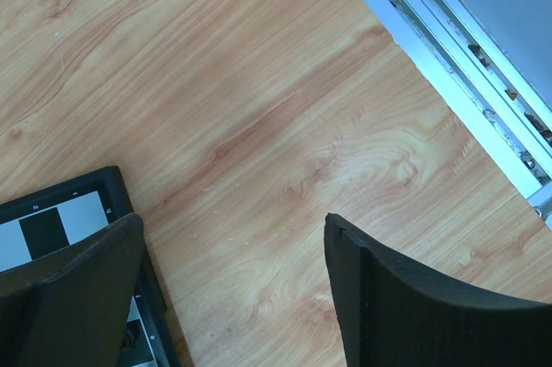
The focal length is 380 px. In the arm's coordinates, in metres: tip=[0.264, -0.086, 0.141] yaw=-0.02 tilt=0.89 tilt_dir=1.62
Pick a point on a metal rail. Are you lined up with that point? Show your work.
Metal rail: pixel (484, 97)
Where the gripper would land if lowered straight down: (254, 203)
Gap right in the image ≈ 0.171 m
Gap up in the image ≈ 0.079 m
Image right, in the arm's axes = (cos(yaw), sin(yaw)) = (cos(-0.02), sin(-0.02)) = (1.000, -0.020)
Image up, in the arm's axes = (-sin(yaw), cos(yaw)) = (0.020, 1.000)
Move = gap right × image right + gap up × image up = 0.171 × (1.000, -0.020) + 0.079 × (0.020, 1.000) = (0.173, 0.076) m
Goal = tip + move = (0.264, -0.086) + (0.173, 0.076) = (0.437, -0.010) m
Distance to move = √(0.173² + 0.076²) = 0.189 m
Lined up (within 0.02 m)? 0.189 ≥ 0.02, so no
